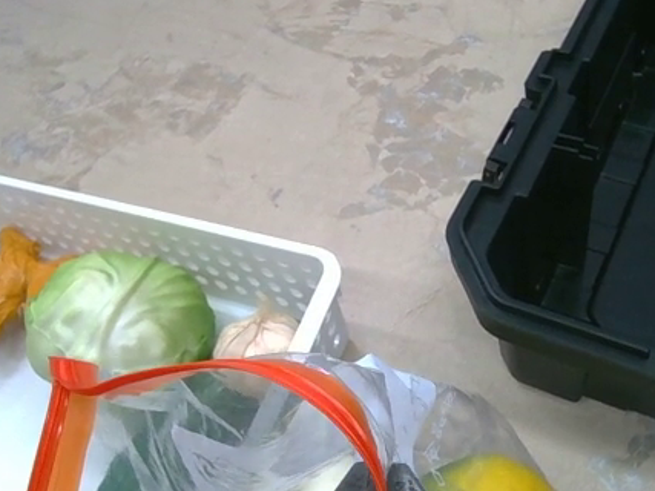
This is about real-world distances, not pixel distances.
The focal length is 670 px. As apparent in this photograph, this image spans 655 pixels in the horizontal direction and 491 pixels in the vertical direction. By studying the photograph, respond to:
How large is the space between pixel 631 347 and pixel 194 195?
0.355 m

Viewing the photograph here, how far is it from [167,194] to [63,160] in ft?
0.378

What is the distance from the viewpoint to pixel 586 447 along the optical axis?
341mm

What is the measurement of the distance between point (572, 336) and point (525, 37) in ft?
1.123

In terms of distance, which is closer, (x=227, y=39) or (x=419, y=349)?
(x=419, y=349)

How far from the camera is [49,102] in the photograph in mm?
635

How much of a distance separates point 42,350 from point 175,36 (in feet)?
1.261

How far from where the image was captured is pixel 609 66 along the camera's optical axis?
40.1 centimetres

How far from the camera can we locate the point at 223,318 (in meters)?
0.445

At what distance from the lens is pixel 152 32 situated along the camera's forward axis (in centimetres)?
66.1

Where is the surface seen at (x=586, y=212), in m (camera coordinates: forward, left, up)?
(0.363, -0.146, 0.019)

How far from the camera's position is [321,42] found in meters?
0.595

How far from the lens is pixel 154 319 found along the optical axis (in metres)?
0.360

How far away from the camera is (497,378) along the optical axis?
1.238ft

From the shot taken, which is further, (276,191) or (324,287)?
(276,191)

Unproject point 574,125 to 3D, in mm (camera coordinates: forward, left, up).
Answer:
(358, -136, 66)

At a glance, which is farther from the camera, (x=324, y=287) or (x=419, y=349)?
(x=419, y=349)
